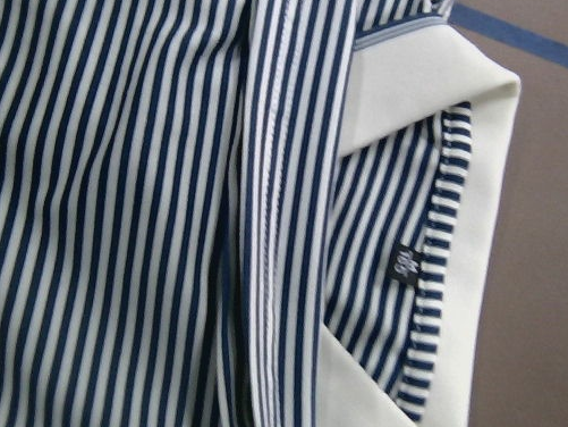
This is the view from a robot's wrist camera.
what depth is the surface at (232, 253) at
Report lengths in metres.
The camera is 0.186m from the surface at (232, 253).

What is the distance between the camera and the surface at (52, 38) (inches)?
Roughly 7.3in.

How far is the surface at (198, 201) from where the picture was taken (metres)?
Around 0.188m.

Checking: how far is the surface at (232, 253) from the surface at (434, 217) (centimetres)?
The distance is about 8.3cm.

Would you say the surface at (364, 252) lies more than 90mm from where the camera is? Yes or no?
yes

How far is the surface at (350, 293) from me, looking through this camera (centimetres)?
Depth: 20.2cm.

